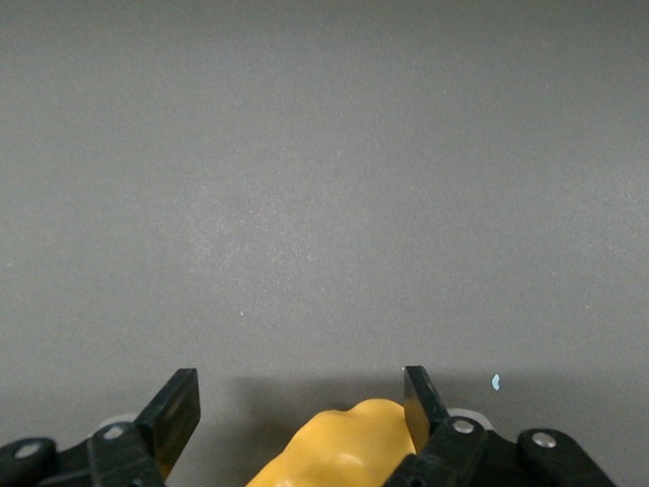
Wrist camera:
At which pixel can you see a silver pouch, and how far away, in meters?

I can't answer that: there isn't a silver pouch in the photo.

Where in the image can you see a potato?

<341, 446>

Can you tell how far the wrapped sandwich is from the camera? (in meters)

This image doesn't seem to have a wrapped sandwich in it.

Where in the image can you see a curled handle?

I can't answer that: there isn't a curled handle in the photo.

